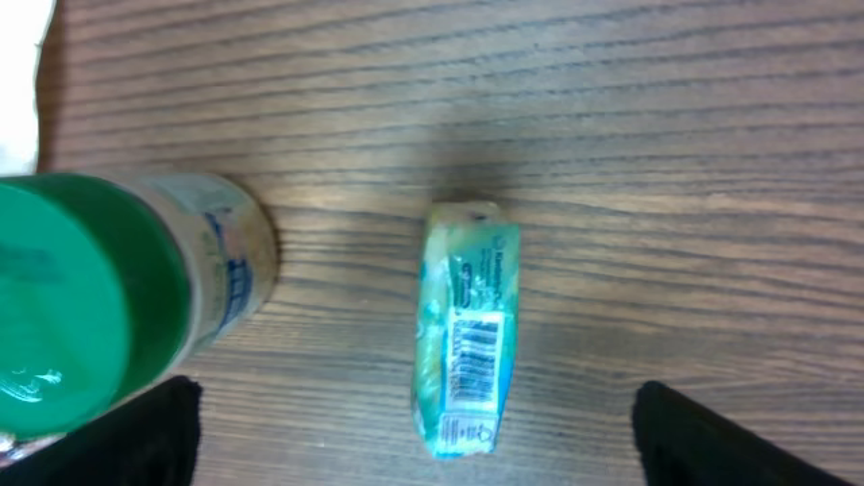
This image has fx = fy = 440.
If the photo were flipped horizontally, which side would the green-lidded jar at (139,251) be on, left or right? Right.
If the two objects switched spots, which would shift left in the camera's view, the green-lidded jar at (139,251) or the small teal packet at (469,267)? The small teal packet.
